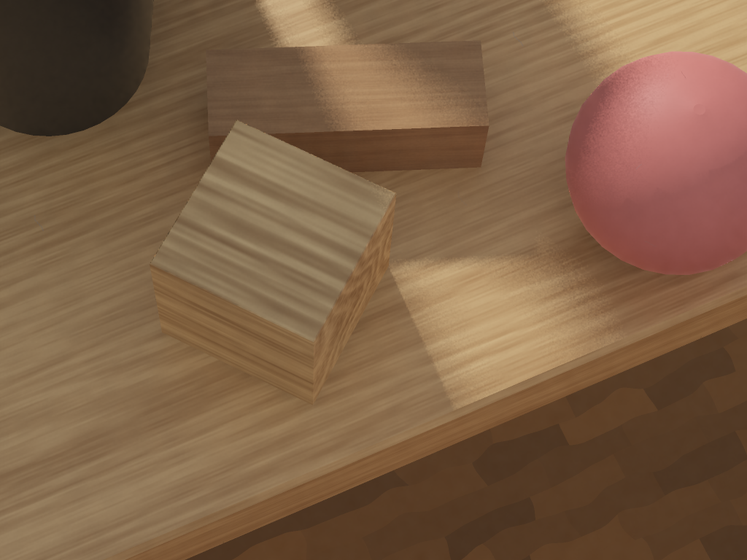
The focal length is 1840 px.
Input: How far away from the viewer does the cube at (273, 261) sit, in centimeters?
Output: 51.4 centimetres
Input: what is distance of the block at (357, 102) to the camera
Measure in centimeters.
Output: 56.2 centimetres
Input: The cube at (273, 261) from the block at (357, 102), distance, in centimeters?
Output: 7.2 centimetres
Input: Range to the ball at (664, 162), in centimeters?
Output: 51.9 centimetres
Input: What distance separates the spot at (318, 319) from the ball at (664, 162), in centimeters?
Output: 10.7 centimetres
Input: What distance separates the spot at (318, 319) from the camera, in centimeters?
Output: 50.7 centimetres
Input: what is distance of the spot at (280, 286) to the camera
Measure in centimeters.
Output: 51.1 centimetres
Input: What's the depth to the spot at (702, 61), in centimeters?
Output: 53.5 centimetres
